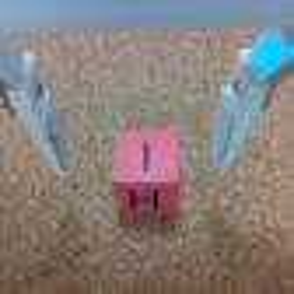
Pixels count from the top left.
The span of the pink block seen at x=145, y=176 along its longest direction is 4.8 cm.
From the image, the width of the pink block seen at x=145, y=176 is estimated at 3.3 cm.
